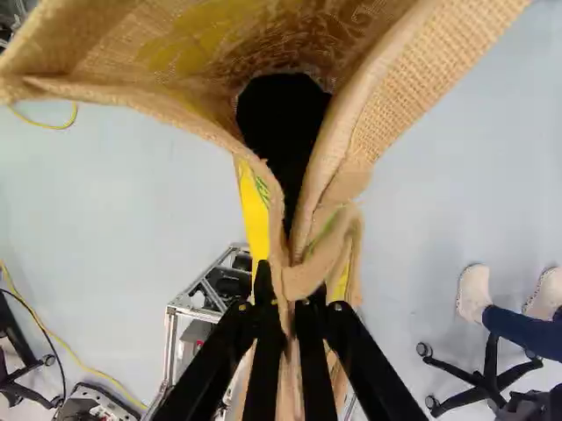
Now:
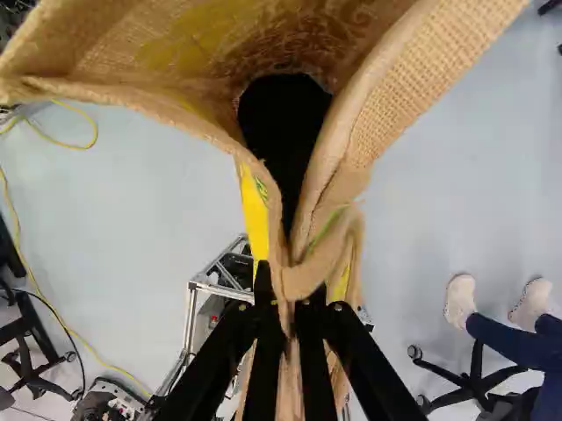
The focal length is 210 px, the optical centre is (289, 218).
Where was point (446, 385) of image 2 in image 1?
[458, 384]
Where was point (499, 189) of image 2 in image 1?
[514, 172]
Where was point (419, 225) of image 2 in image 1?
[430, 211]
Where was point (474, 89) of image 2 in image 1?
[488, 63]
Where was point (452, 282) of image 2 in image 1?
[465, 274]
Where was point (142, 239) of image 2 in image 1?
[126, 229]
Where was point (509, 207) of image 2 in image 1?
[525, 191]
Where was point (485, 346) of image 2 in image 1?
[500, 340]
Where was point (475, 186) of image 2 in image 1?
[489, 168]
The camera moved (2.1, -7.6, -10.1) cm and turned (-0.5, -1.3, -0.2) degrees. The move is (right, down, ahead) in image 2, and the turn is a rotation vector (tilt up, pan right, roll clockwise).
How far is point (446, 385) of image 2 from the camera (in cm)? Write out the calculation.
In image 1: (458, 384)
Lens distortion: too large to triangulate
Depth by eye ≈ 125.2 cm
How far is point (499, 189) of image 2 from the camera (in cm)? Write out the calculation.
In image 1: (514, 172)
Lens distortion: too large to triangulate
Depth by eye ≈ 99.9 cm
